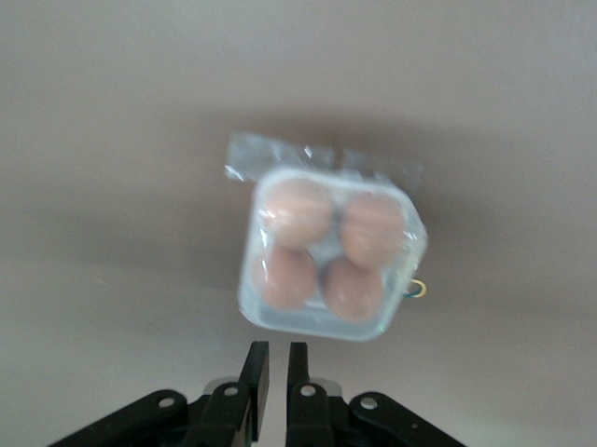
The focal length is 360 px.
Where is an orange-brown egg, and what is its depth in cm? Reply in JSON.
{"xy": [284, 275], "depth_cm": 22.2}
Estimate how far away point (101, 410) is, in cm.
33.9
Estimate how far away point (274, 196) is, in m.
0.21
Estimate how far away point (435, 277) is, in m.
0.29
